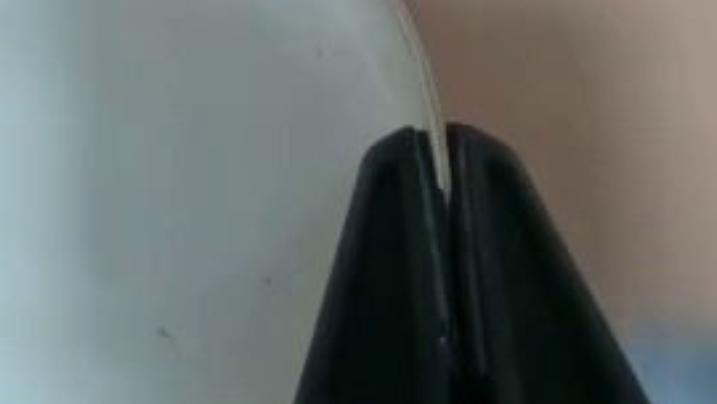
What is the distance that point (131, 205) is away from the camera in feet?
0.583

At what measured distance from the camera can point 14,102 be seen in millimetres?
183

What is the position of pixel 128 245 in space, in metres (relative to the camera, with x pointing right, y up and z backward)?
(-0.047, -0.009, -0.179)

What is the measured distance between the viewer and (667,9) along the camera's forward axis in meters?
0.174

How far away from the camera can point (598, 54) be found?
0.177 metres

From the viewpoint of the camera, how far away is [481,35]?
0.183m

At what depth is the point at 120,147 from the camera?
0.177 metres

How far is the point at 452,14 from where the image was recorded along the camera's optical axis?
0.184 metres

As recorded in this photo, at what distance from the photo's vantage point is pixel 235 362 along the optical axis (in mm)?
174

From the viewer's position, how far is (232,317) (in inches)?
6.79
